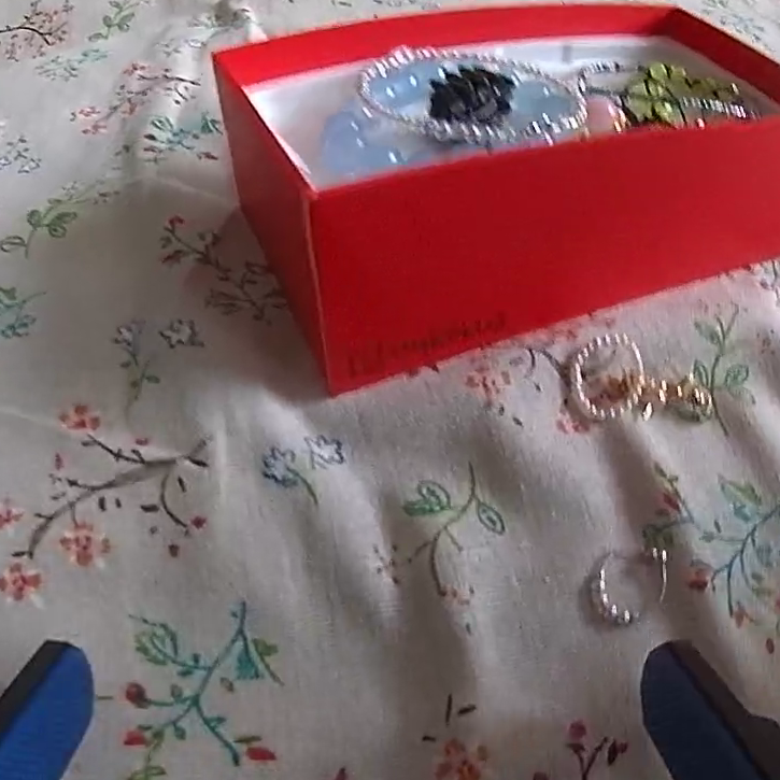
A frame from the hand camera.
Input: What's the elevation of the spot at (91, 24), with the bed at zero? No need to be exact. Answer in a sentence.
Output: Its height is 2 centimetres.
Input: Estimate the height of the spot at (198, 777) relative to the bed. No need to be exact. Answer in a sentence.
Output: Its height is 0 centimetres.
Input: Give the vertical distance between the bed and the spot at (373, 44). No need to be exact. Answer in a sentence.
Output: It's 5 centimetres up.
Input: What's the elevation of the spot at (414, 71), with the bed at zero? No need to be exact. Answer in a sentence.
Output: It's 5 centimetres up.
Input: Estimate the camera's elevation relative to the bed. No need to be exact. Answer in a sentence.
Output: The camera is at 12 centimetres.
